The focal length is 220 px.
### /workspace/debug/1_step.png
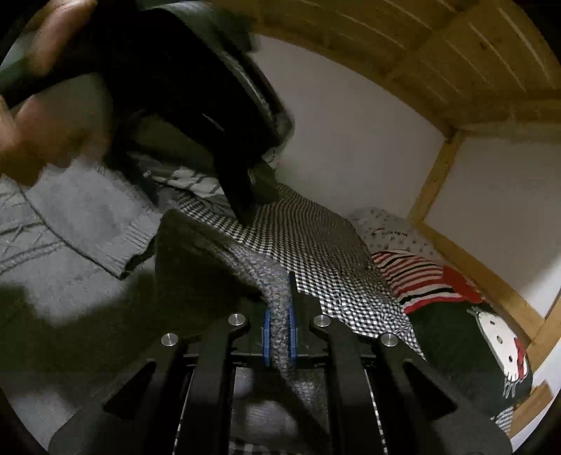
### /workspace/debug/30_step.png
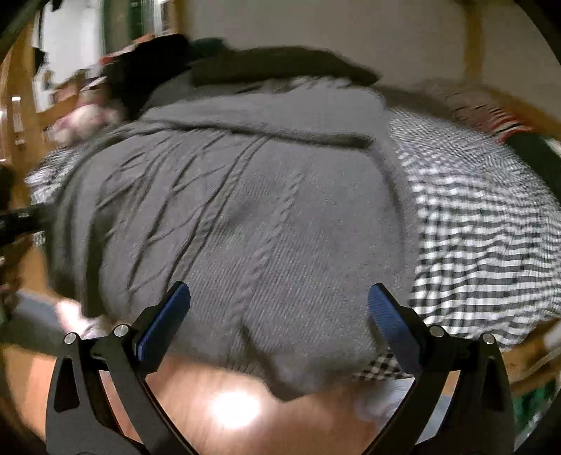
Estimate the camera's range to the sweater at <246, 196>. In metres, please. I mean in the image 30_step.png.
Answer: 0.190 m or so.
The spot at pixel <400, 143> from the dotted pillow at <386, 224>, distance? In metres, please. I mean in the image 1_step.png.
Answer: It's about 0.542 m.
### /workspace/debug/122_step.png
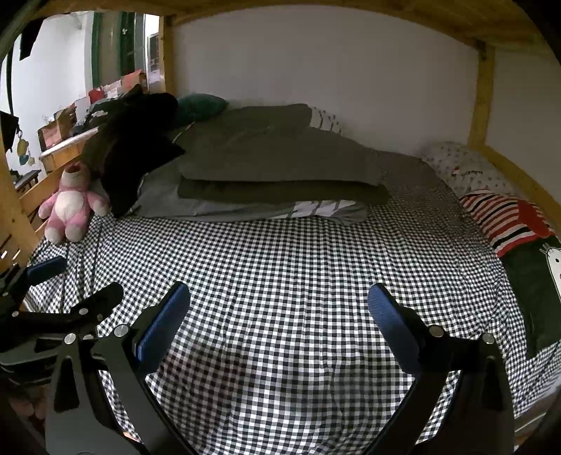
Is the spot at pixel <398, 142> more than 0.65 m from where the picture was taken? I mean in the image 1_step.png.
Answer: Yes.
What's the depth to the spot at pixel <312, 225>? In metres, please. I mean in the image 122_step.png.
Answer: 0.521 m from the camera.
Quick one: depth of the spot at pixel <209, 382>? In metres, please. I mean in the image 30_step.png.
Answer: The camera is 0.424 m from the spot at pixel <209, 382>.
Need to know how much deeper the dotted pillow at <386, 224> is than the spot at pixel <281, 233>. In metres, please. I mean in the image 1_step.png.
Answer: About 0.319 m further away.
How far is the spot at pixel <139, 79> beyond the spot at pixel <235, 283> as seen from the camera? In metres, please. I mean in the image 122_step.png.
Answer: Roughly 0.616 m farther from the camera.
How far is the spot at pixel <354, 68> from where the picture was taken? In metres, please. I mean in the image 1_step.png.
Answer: Depth: 0.914 m.
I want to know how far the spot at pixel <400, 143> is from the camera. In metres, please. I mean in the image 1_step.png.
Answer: Approximately 1.023 m.
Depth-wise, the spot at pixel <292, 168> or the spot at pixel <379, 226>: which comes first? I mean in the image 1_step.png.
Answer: That would be the spot at pixel <379, 226>.
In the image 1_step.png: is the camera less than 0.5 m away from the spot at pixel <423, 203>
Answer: No.
